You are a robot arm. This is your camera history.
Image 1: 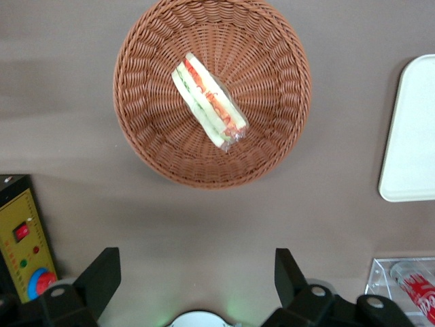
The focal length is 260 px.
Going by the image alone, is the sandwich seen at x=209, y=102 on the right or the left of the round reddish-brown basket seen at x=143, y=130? Right
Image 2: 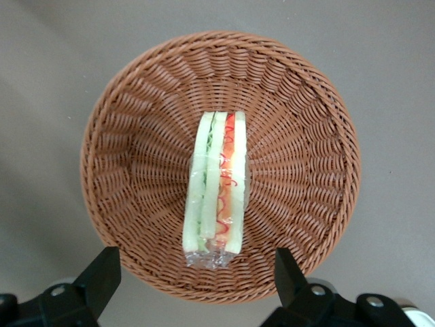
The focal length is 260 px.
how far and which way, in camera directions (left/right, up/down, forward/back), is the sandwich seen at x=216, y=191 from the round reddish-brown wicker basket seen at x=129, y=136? Right 0.102 meters, down 0.057 meters, back 0.076 meters
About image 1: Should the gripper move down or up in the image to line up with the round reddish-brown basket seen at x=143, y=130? Up
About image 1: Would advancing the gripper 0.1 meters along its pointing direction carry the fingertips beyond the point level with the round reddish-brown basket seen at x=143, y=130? Nope
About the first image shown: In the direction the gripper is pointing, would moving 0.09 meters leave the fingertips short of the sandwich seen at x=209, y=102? Yep
